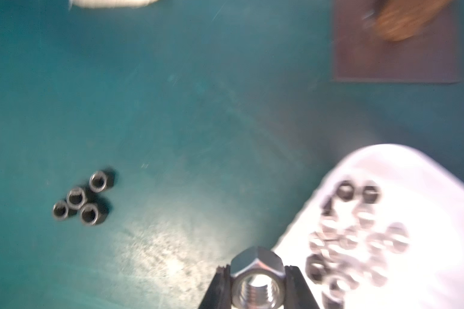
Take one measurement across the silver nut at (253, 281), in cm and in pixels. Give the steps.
Physical size: about 2.1 cm
Endpoints: (232, 282), (283, 280)
Size in the image = sqrt((283 - 232)^2 + (282 - 280)^2) = 51 px
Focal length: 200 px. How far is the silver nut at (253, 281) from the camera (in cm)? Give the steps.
Distance = focal length * physical size / size in the image = 200 * 2.1 / 51 = 8.2 cm
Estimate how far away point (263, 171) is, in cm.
23.9
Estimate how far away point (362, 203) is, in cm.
22.8
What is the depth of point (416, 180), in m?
0.19
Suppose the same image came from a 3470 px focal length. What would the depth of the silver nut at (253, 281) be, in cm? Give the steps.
Distance = focal length * physical size / size in the image = 3470 * 2.1 / 51 = 142.9 cm
